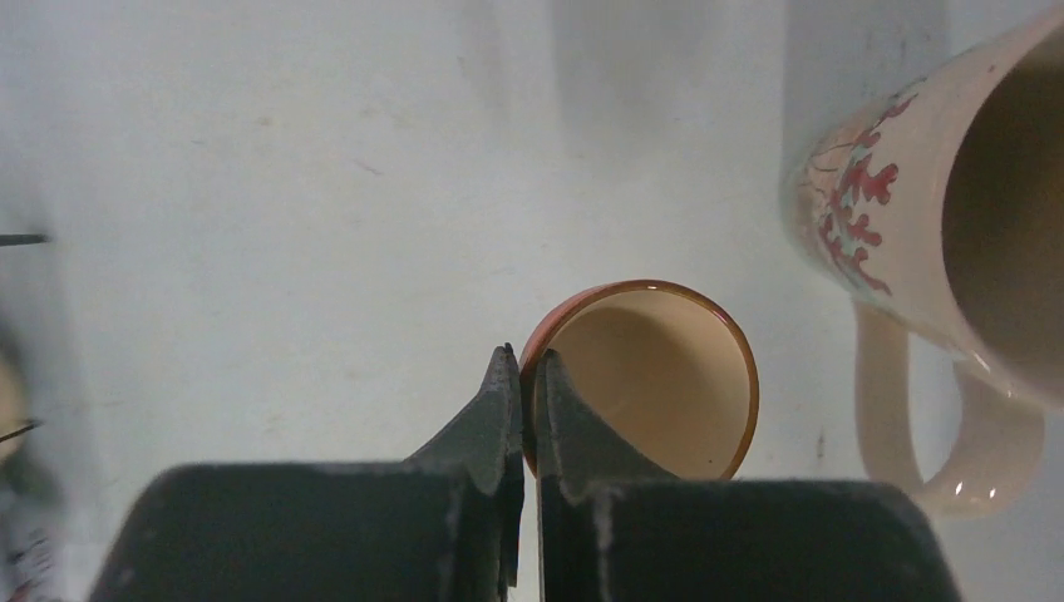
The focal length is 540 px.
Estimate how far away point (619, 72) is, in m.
0.243
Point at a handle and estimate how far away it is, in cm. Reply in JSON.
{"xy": [980, 479], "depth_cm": 13.6}
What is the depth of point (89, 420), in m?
0.319
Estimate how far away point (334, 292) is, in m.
0.282
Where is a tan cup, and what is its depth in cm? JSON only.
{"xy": [929, 216], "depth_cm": 11.5}
